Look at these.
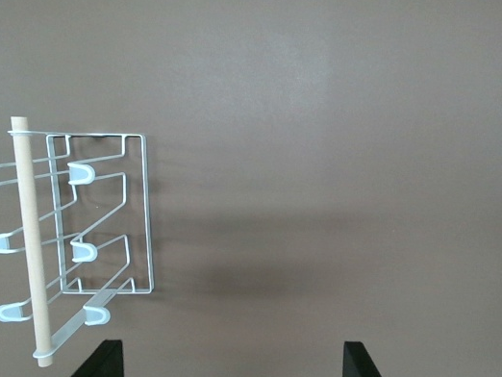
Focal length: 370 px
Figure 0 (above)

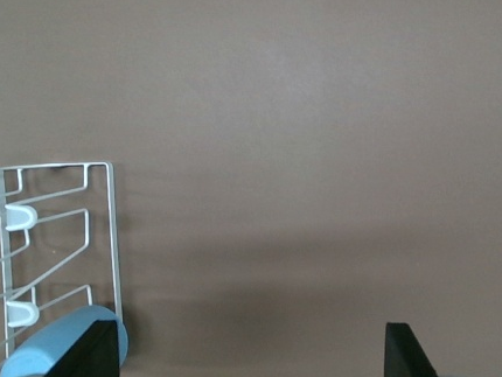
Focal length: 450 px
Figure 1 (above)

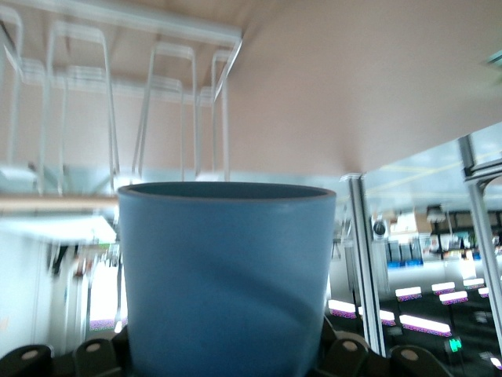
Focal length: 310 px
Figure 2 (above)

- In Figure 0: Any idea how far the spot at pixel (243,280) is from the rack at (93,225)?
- Around 8.6 inches.
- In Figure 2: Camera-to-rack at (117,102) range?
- Roughly 16.8 inches.
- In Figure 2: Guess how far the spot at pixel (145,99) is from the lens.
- Estimated at 16.7 inches.
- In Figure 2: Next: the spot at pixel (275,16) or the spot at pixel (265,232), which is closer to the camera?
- That's the spot at pixel (265,232).
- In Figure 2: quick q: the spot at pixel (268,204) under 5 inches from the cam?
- Yes.
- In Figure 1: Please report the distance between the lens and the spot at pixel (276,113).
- 19.9 inches or so.
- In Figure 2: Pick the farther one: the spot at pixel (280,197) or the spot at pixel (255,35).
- The spot at pixel (255,35) is deeper.
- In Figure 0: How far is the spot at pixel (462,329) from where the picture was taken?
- About 21.0 inches.
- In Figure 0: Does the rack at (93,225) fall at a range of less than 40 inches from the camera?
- Yes.
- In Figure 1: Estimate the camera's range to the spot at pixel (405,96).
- 19.3 inches or so.
